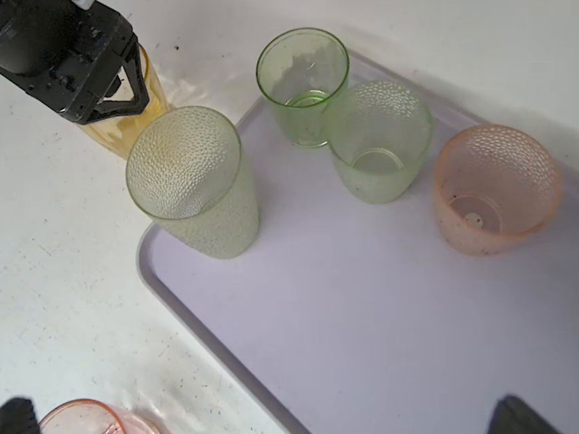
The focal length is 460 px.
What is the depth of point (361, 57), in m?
0.452
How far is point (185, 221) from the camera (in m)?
0.282
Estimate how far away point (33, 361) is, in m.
0.380
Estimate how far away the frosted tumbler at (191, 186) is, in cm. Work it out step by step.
Physical span ≈ 7.4 cm
Edge pixels: (137, 205), (249, 168)
Apparent span = √((249 − 137)² + (205 − 168)²) = 118 px
Depth = focal length × physical span / apparent span = 460 × 7.4 / 118 = 28.8 cm
